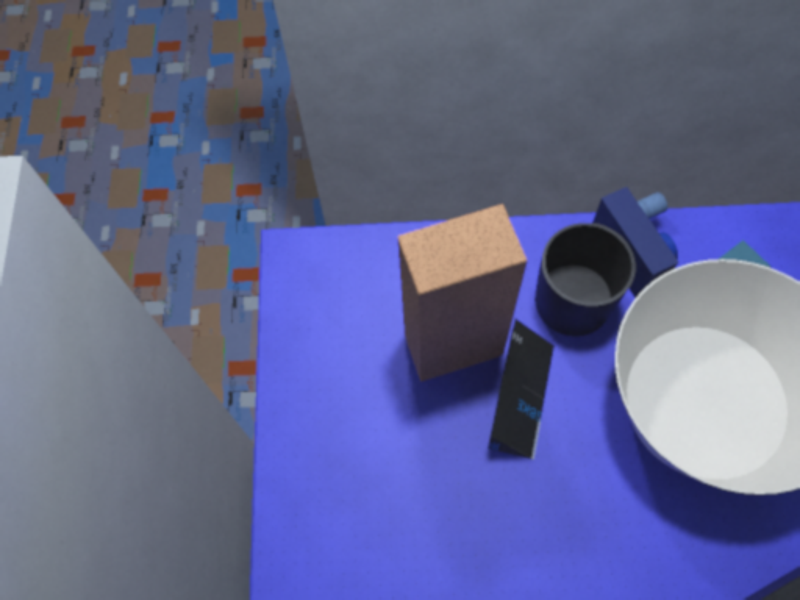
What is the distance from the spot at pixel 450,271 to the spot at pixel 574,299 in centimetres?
Around 20.3 centimetres.

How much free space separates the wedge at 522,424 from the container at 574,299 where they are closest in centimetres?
Around 1.2 centimetres.

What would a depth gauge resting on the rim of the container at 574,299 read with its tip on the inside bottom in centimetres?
Around 6.4 centimetres.

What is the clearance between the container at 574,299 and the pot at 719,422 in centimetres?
Around 1.1 centimetres.

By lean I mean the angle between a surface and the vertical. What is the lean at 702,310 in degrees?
Around 18 degrees.

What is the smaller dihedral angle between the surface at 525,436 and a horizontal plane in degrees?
Around 47 degrees.

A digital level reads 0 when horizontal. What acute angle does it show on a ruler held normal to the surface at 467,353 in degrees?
Around 0 degrees.

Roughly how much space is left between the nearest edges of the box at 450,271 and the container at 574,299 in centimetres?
Around 3.6 centimetres.

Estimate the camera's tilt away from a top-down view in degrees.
Around 24 degrees.

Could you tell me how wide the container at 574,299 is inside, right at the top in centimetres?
Around 6.4 centimetres.

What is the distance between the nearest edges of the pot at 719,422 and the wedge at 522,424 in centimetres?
Around 5.7 centimetres.

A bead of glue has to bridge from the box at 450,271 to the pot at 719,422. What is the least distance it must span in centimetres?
Around 7.4 centimetres.

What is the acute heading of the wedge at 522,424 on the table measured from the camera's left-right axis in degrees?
Around 76 degrees.

